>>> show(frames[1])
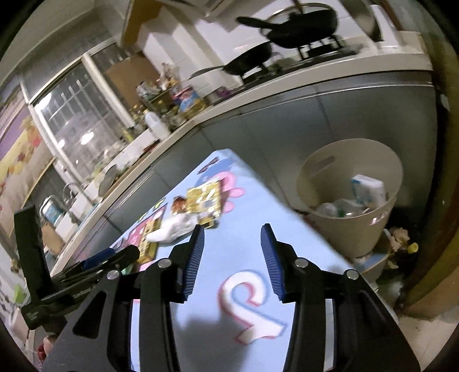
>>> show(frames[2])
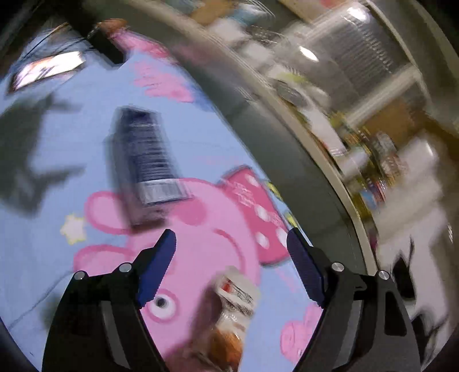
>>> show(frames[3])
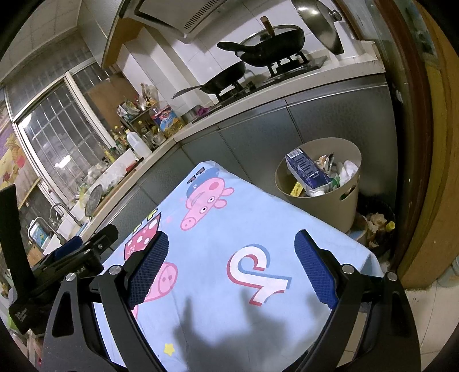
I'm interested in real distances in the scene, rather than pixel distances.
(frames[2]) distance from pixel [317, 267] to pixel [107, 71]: 40.8 centimetres.
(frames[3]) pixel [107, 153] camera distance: 123.8 centimetres.
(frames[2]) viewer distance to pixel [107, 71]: 21.9 centimetres.
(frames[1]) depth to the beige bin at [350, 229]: 22.0 centimetres.
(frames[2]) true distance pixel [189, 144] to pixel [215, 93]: 46.4 centimetres.
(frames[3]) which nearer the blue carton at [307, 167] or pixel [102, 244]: Pixel [102, 244].
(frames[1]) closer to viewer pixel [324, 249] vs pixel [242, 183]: Pixel [324, 249].
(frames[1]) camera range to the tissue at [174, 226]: 34.9 centimetres.
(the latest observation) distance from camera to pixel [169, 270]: 33.6 centimetres.
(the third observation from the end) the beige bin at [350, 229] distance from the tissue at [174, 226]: 32.4 centimetres.
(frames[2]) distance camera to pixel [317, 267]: 6.9 centimetres.
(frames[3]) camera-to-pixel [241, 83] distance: 106.1 centimetres.
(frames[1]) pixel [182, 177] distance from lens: 101.4 centimetres.
